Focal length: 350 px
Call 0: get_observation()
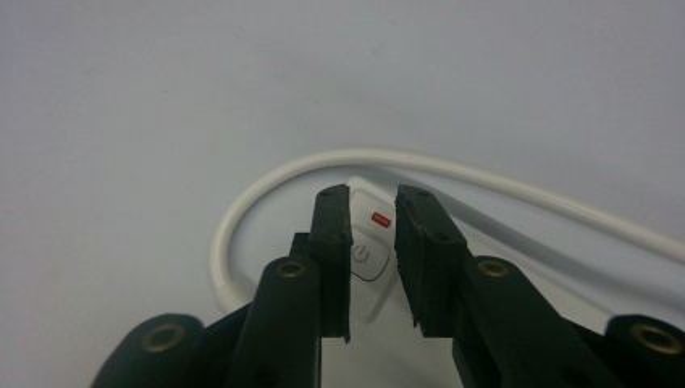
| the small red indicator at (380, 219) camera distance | 9.6cm |
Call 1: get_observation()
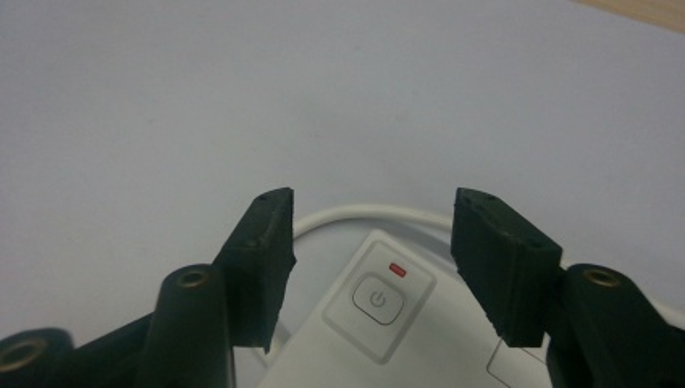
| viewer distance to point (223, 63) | 23.2cm |
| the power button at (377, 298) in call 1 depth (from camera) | 12.9cm |
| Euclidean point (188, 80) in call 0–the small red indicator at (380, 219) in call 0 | 13.8cm |
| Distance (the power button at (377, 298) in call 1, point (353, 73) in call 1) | 14.3cm |
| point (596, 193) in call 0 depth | 14.2cm |
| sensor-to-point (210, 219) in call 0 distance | 15.3cm |
